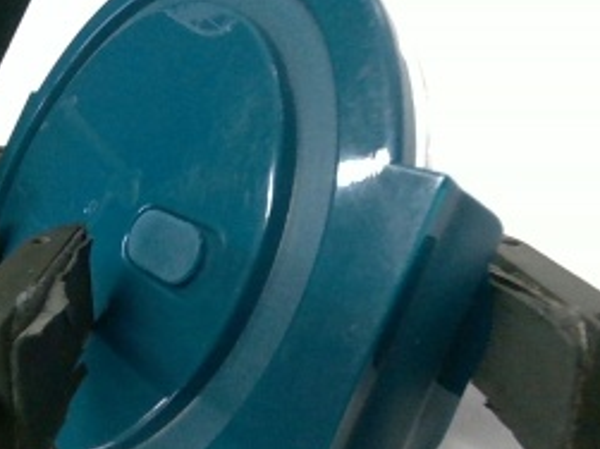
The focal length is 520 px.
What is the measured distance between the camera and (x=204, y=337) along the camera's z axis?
0.080 meters

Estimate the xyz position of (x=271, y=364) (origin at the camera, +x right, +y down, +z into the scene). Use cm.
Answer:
(-0.4, 2.0, 7.4)

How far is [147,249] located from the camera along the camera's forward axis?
0.311 feet

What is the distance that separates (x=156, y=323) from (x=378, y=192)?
0.044 m

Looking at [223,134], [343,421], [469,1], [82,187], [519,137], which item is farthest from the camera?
[469,1]

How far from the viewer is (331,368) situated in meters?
0.068

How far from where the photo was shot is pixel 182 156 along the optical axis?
0.099 metres

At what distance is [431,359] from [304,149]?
0.118 ft

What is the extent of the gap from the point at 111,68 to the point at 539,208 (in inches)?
4.41

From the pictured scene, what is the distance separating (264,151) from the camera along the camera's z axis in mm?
85

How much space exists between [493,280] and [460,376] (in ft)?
0.050

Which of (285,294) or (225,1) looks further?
(225,1)

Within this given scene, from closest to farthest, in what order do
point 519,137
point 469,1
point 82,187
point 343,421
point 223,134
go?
point 343,421 → point 223,134 → point 82,187 → point 519,137 → point 469,1

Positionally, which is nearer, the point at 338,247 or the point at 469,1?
the point at 338,247

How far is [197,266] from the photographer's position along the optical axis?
3.36 inches

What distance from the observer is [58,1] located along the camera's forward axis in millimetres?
392

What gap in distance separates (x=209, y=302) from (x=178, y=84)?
0.052 meters

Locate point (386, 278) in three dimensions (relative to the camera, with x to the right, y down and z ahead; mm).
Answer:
(11, 7, 68)

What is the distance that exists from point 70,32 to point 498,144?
0.321 metres

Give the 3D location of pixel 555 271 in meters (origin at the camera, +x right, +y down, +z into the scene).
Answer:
(0.034, 0.006, 0.076)

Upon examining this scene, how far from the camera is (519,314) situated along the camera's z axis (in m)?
0.072

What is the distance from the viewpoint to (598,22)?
0.140m

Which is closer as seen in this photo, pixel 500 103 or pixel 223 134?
pixel 223 134
